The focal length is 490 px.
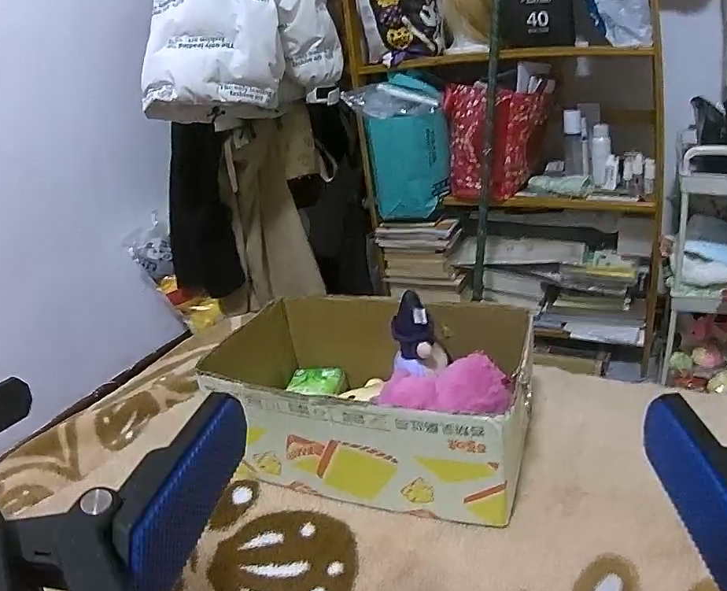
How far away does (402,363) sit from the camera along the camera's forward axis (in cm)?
38.7

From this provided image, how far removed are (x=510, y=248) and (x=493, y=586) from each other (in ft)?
2.990

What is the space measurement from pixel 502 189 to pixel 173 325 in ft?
3.410

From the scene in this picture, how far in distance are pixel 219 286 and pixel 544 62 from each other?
0.956 metres

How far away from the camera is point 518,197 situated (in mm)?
1002

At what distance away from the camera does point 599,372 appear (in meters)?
1.028

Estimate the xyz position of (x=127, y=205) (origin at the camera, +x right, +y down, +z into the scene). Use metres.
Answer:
(-0.671, -0.234, 1.237)

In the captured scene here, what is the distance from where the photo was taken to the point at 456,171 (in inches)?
41.27

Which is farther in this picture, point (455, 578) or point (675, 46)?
point (675, 46)

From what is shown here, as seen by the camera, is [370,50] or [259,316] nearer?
[259,316]

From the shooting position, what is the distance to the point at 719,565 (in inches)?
2.38

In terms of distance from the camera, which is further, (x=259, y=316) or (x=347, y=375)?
(x=347, y=375)

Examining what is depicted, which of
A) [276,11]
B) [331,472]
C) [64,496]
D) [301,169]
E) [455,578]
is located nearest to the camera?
[455,578]

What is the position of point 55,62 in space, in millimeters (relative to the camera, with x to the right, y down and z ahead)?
(-839, -569, 977)

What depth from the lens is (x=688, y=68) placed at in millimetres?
881

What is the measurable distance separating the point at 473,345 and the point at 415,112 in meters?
0.711

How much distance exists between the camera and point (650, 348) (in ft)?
3.167

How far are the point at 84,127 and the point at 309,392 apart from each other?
1092 millimetres

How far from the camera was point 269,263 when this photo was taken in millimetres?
1279

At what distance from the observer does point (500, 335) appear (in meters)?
0.400

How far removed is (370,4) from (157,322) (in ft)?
3.457

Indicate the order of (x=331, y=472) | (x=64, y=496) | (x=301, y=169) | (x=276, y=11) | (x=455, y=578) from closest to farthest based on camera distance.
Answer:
(x=455, y=578) → (x=331, y=472) → (x=64, y=496) → (x=276, y=11) → (x=301, y=169)

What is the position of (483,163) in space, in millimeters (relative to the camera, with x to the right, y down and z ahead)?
(237, -265, 928)
